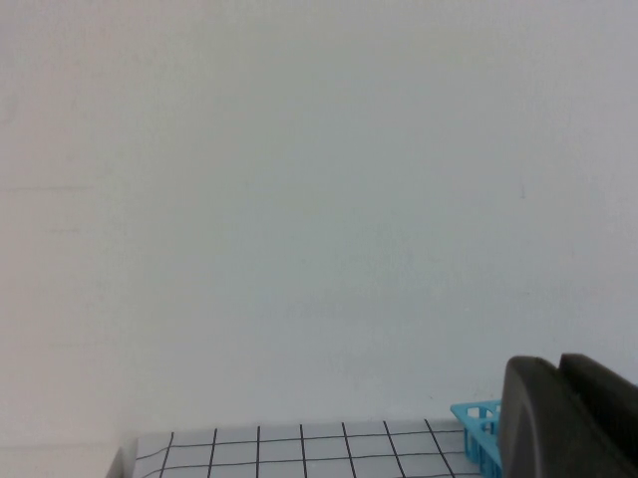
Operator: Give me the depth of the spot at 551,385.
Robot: Roughly 9.8 cm.
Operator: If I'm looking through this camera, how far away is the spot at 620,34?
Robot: Roughly 61.4 cm.
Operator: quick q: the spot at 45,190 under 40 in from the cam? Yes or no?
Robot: yes
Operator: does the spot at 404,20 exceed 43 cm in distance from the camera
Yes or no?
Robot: yes
